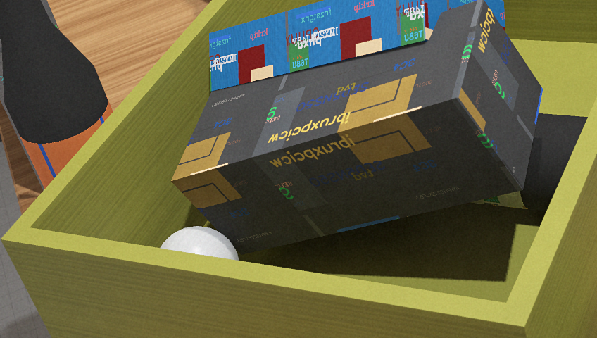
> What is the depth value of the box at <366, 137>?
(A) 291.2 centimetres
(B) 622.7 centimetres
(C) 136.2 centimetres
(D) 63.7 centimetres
D
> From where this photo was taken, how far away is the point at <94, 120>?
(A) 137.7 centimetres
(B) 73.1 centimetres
B
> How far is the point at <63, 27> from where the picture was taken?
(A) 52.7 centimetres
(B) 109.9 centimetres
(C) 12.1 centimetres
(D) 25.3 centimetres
B
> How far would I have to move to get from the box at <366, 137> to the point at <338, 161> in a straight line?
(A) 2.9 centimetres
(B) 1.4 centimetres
A
